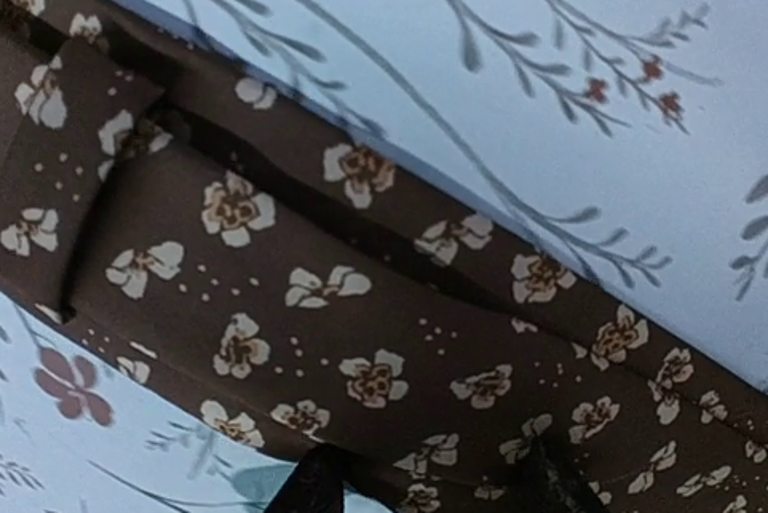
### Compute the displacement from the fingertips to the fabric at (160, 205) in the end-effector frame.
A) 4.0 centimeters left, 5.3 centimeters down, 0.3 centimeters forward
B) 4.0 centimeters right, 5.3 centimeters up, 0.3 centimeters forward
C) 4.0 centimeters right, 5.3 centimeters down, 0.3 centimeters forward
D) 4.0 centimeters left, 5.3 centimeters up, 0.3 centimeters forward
D) 4.0 centimeters left, 5.3 centimeters up, 0.3 centimeters forward

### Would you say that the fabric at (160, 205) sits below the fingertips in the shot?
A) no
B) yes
A) no

